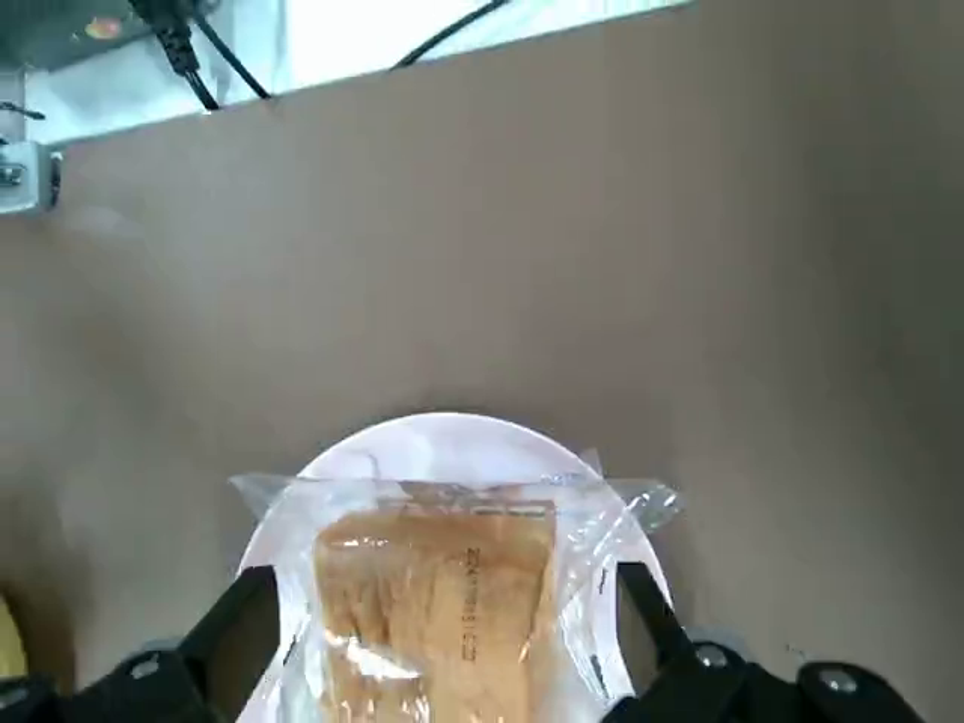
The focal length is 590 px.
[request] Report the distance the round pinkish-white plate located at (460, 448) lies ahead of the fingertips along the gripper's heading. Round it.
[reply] Roughly 10 centimeters ahead of the tips.
